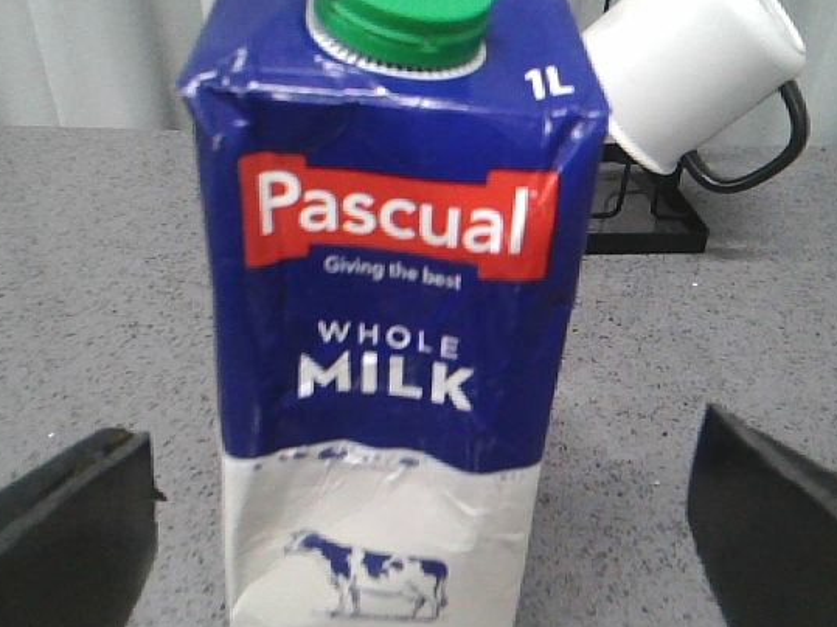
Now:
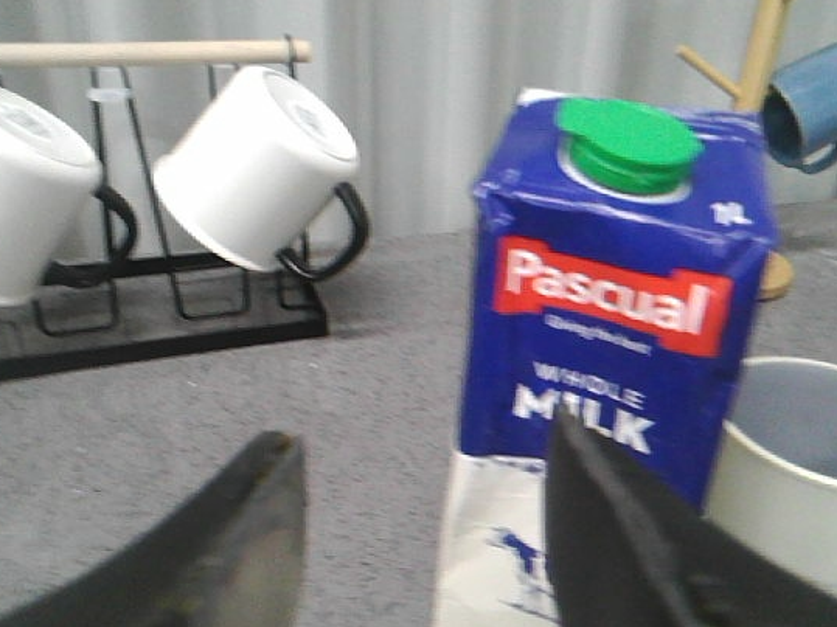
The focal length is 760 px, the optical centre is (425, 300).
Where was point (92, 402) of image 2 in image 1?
hidden
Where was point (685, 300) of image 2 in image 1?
moved
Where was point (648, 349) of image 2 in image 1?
moved
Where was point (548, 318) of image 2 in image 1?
moved
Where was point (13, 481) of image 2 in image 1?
hidden
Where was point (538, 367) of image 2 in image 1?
moved
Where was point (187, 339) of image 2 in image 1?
hidden
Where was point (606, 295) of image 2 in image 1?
moved
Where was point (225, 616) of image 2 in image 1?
on the gripper
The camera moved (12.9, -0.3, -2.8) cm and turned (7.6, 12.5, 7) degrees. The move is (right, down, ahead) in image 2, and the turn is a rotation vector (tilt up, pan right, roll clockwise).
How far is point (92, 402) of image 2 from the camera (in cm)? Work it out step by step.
In image 1: hidden, so can't triangulate
Estimated depth ≈ 43.6 cm
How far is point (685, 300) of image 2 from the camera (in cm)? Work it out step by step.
In image 1: it moved, so can't triangulate
Estimated depth ≈ 18.1 cm
